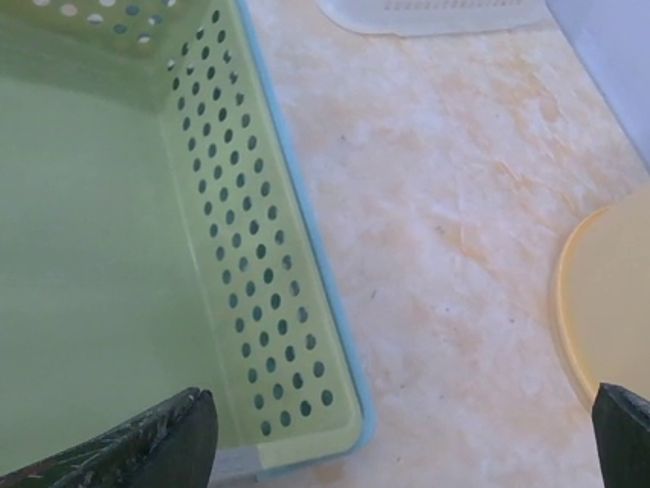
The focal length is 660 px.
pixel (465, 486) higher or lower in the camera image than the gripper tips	lower
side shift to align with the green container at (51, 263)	left: 20.2 cm
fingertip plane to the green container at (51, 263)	17.7 cm
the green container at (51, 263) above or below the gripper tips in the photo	above
